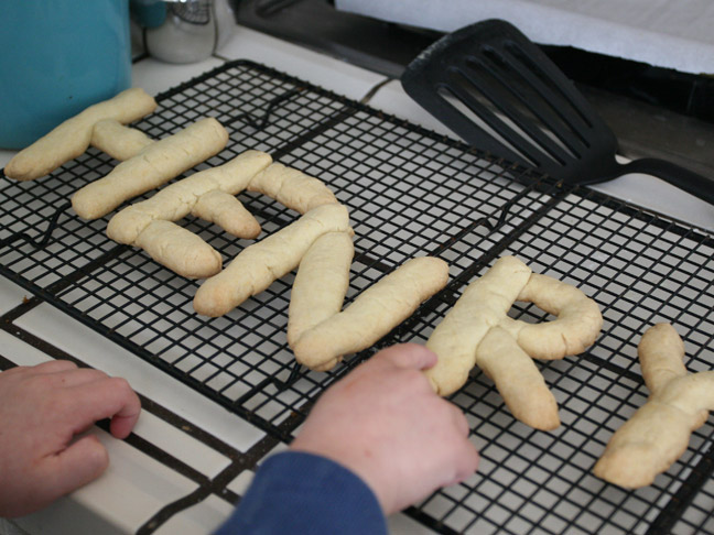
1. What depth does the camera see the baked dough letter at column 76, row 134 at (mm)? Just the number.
610
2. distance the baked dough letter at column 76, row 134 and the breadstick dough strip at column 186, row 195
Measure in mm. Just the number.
77
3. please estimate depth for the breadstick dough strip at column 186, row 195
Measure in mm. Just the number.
572
